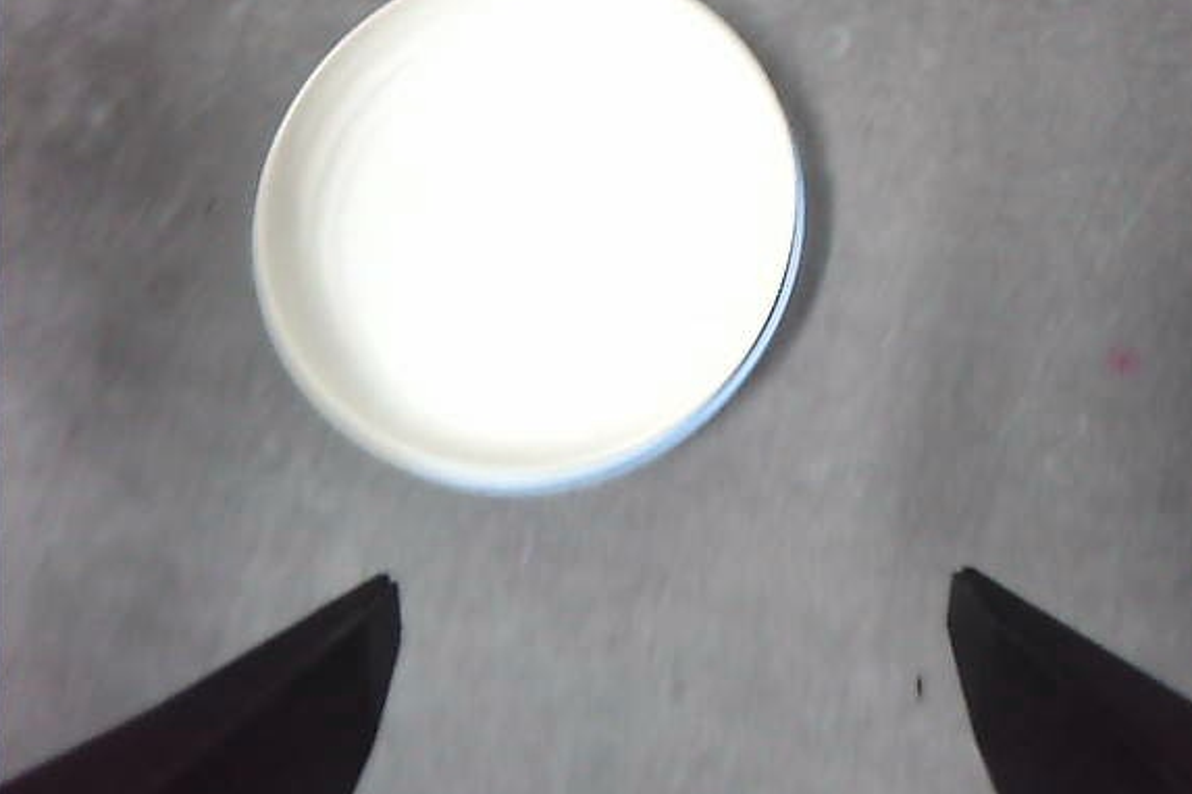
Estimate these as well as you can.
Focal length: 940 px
> In the real world, how wide is the white plate near [529, 221]? A rough figure will do.
0.21 m
> Please report the distance between the lens and the white plate near [529, 221]. A rough figure will do.
0.38 m
> how far is it the blue plate near [787, 279] to the white plate near [529, 221]
A rough figure will do.
0.11 m
